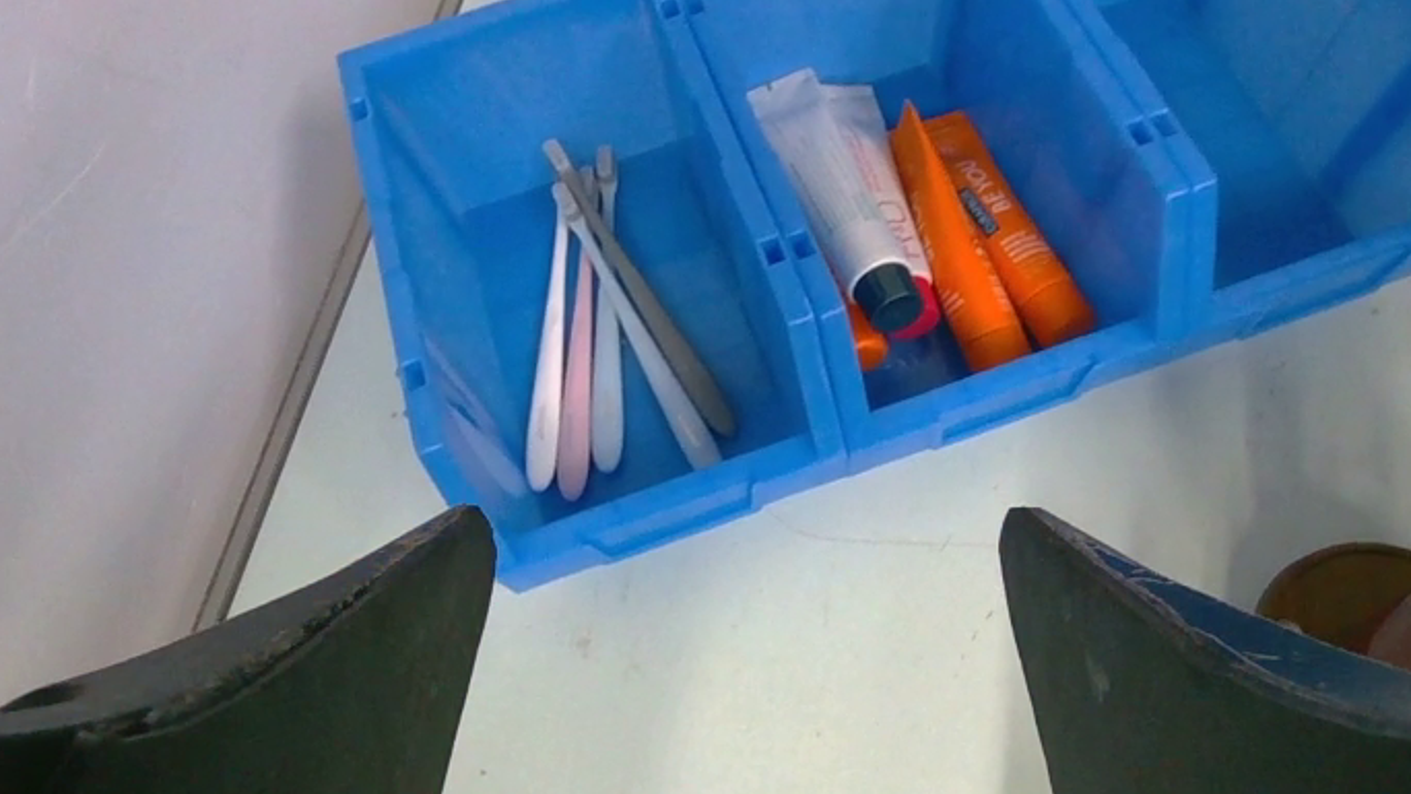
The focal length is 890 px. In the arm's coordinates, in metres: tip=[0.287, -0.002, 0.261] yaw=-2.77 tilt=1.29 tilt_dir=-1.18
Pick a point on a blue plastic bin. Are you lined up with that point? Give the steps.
Blue plastic bin: pixel (1317, 50)
Going straight down, the gripper lands at: (795, 708)
Gap right in the picture ≈ 0.266 m
Gap up in the picture ≈ 0.297 m
Picture right, in the arm's axes = (cos(yaw), sin(yaw)) = (cos(-2.77), sin(-2.77)) = (-0.932, -0.363)
Picture up, in the arm's axes = (-sin(yaw), cos(yaw)) = (0.363, -0.932)
Move = gap right × picture right + gap up × picture up = 0.266 × (-0.932, -0.363) + 0.297 × (0.363, -0.932) = (-0.140, -0.373) m
Target = tip + move = (0.287, -0.002) + (-0.140, -0.373) = (0.147, -0.375) m
Length of the move = √((-0.140)² + (-0.373)²) = 0.398 m
Lined up (within 0.02 m)? 0.398 ≥ 0.02, so no
